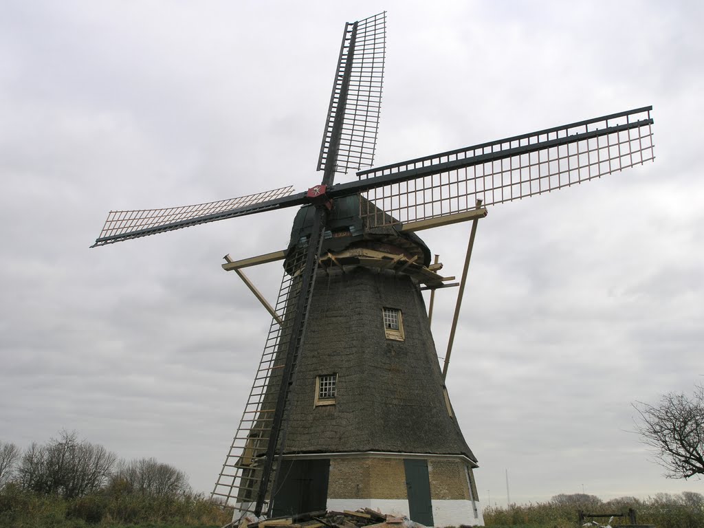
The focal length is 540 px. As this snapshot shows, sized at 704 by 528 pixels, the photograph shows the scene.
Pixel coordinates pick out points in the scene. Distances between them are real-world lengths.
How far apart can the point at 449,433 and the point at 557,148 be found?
7.92m

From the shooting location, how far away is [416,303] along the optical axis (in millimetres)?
16250

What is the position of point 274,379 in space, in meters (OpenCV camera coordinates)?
(-2.18, 3.26, 15.31)

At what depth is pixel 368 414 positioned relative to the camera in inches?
518

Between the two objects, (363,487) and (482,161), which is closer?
(363,487)

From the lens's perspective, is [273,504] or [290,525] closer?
[290,525]

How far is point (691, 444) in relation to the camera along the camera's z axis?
16.3 metres

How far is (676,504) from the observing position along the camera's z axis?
15.7 meters

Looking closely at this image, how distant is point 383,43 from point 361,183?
24.9 ft

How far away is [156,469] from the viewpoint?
48688 millimetres

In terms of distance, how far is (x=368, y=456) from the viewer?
12.6 meters

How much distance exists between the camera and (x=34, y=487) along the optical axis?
2286 cm

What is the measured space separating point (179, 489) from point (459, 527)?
46.6ft

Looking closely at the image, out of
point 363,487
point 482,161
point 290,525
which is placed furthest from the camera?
point 482,161

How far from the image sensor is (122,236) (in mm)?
18516

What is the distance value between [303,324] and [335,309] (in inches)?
56.5

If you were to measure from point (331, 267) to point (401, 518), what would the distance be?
23.0 ft

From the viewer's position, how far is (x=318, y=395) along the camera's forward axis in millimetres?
14109

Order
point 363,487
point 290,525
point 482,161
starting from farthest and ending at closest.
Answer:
point 482,161 > point 363,487 > point 290,525

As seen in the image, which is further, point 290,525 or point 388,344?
point 388,344

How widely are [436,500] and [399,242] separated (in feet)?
22.7

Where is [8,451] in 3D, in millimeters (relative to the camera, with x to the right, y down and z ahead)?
(-23235, 12676, 36812)

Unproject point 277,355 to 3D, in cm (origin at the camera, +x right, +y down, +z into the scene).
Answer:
(-207, 255, 1511)
